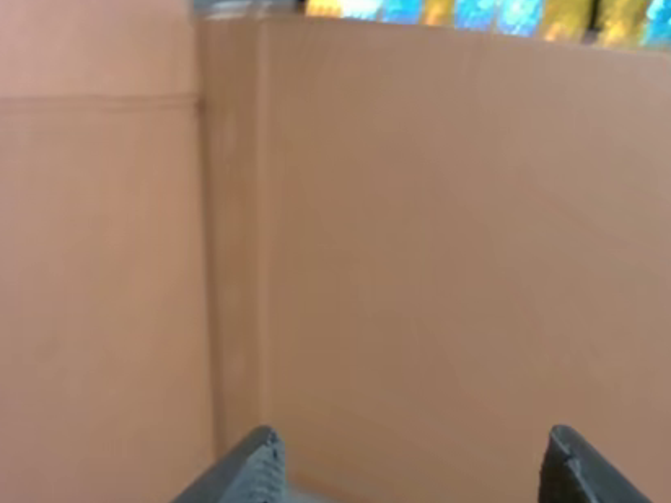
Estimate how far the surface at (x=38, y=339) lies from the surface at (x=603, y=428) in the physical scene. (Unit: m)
0.61 m
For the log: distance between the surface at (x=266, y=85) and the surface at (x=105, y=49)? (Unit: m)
0.17 m
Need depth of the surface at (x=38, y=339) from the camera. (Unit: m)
0.57 m
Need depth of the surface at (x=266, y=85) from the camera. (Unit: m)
0.64 m
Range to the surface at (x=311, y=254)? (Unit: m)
0.67 m
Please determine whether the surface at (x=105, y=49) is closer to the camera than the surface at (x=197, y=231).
yep
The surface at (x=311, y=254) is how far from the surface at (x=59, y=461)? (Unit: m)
0.36 m
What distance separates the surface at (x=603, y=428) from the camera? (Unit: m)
0.56 m
